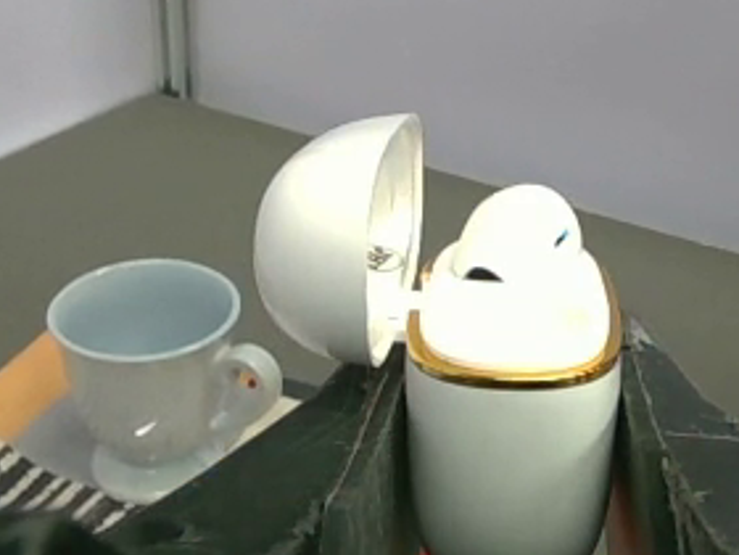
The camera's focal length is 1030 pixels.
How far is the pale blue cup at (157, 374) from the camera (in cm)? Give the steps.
Real size ≈ 8.4 cm
Endpoints: (73, 401), (252, 345)
Size in the image = √((252 - 73)² + (401 - 345)²) = 188 px
Depth = focal length · real size / size in the image = 1030 · 8.4 / 188 = 46.0 cm
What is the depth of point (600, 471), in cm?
10.9
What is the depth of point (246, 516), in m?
0.078
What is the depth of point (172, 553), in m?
0.068
